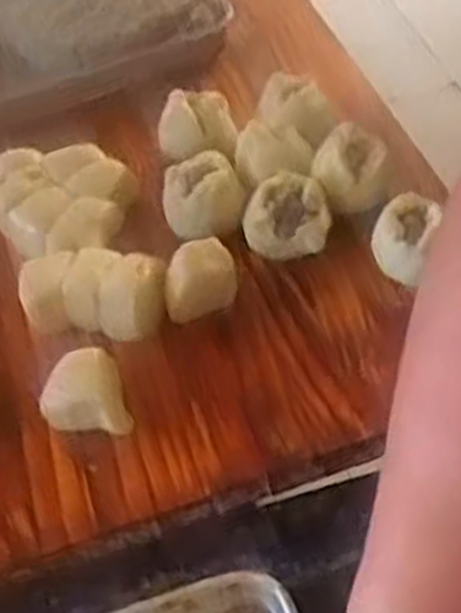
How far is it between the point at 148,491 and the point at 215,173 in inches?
11.91

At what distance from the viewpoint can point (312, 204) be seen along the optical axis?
844 millimetres

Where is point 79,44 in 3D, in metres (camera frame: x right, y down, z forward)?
(-0.166, -0.289, 1.104)

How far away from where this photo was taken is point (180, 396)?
0.774 meters

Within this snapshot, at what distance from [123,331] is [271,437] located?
0.566ft

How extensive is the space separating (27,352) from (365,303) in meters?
0.302

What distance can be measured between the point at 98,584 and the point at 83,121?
57.2 centimetres

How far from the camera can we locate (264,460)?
71.4 cm

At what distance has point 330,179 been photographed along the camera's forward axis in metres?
0.861

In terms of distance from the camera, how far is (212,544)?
29.53 inches

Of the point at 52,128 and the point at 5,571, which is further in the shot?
the point at 52,128

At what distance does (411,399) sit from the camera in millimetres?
358

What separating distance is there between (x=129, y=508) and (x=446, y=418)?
1.340 ft

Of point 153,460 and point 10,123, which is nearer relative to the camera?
point 153,460

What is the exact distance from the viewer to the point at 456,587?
32.1cm

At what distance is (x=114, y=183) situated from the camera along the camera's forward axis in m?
0.912

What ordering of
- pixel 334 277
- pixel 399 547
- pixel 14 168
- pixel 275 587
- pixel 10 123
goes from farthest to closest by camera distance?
pixel 10 123
pixel 14 168
pixel 334 277
pixel 275 587
pixel 399 547

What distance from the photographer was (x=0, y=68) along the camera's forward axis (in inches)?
42.98

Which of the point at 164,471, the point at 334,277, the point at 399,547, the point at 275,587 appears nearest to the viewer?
the point at 399,547

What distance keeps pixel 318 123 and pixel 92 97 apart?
0.299 metres

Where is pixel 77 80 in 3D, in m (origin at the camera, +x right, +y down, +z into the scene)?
(-0.162, -0.242, 1.072)

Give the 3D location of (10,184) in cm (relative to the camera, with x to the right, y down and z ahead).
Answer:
(-20.6, -11.5, 94.5)

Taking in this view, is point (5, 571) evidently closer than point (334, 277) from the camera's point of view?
Yes
